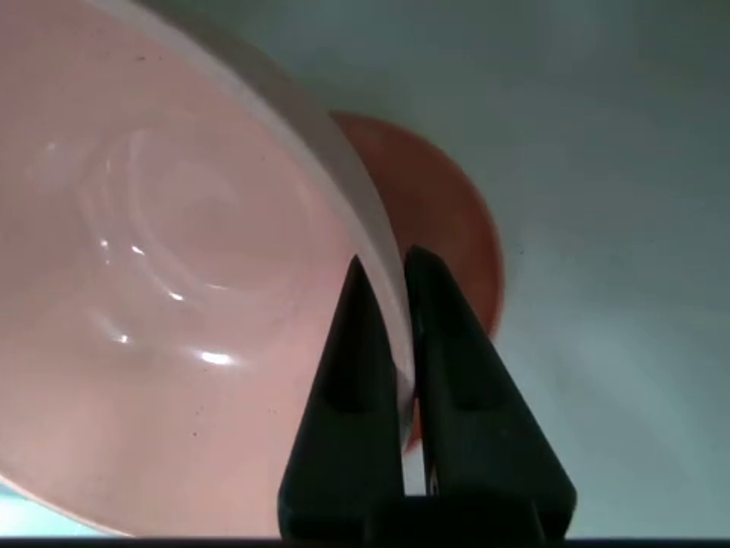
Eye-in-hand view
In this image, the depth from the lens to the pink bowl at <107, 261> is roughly 15.6 centimeters.
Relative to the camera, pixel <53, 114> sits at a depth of 13.0 centimeters.
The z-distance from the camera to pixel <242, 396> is 15.6 centimeters.
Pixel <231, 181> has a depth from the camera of 13.9 centimeters.
